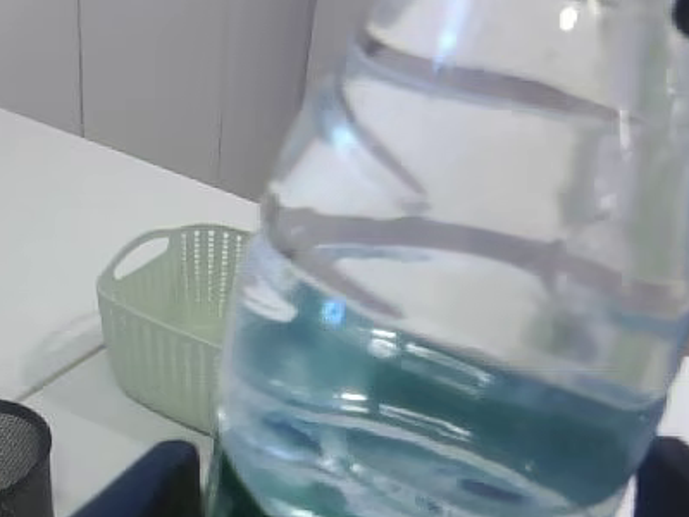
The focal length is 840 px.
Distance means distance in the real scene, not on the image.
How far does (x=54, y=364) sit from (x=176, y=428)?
121 millimetres

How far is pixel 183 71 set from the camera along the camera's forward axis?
5.420 feet

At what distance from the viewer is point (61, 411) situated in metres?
0.64

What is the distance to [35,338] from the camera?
708mm

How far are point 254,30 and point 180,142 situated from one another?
0.30 meters

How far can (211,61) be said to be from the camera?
172.4cm

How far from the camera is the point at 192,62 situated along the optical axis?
5.471 feet

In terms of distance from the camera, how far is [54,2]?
131.0cm

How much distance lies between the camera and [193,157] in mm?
1795

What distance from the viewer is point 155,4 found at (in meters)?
1.52

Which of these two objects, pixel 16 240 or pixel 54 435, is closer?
pixel 54 435

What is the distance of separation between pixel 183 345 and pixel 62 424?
0.384 feet

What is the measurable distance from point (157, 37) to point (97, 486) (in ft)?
3.70

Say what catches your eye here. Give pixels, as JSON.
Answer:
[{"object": "water bottle", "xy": [471, 323]}, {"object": "basket", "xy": [169, 323]}]

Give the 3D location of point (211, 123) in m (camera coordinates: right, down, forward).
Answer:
(-0.276, -0.281, 1.797)

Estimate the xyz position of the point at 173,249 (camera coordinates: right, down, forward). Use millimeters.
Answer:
(-140, -8, 706)

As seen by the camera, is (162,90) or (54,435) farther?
(162,90)

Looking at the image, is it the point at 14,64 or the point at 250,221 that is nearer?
the point at 250,221
